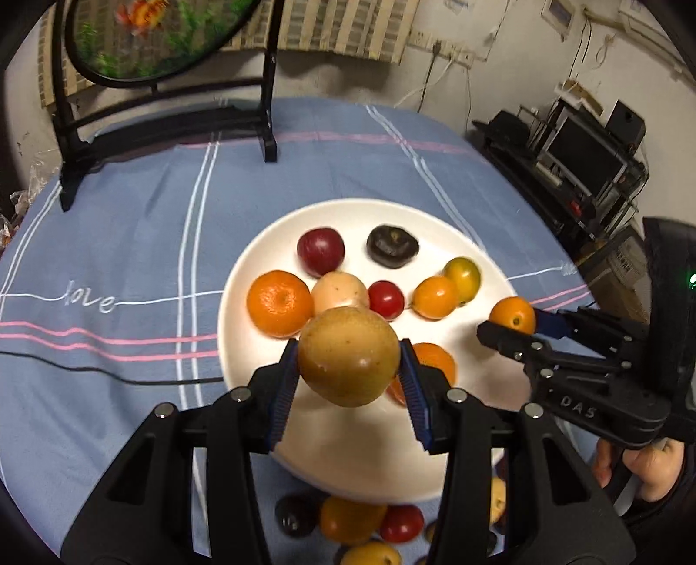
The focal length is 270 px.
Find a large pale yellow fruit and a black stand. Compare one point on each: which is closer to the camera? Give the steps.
Large pale yellow fruit: pixel (349, 353), depth: about 10.0 cm
Black stand: pixel (228, 116), depth: about 31.4 cm
Depths: 10.0 < 31.4
Closer to the camera: large pale yellow fruit
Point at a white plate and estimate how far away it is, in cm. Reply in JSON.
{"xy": [363, 453], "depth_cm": 14.5}
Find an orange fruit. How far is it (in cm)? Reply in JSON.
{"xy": [279, 299], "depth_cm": 16.6}
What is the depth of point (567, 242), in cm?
76.1
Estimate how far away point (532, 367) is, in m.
0.11
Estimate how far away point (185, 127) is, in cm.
29.4
